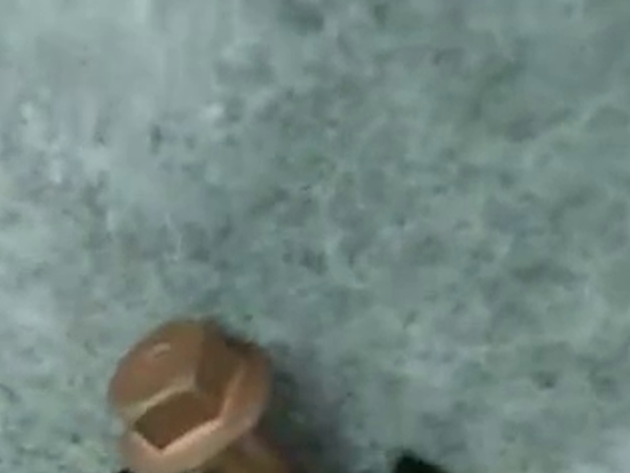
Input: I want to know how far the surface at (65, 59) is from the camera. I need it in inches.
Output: 3.7
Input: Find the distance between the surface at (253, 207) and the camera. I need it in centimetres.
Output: 10.0
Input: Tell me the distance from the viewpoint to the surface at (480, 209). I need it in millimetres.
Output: 98
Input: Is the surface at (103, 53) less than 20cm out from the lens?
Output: yes
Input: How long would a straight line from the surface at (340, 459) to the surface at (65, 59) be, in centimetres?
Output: 5.9
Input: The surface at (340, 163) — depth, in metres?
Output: 0.096
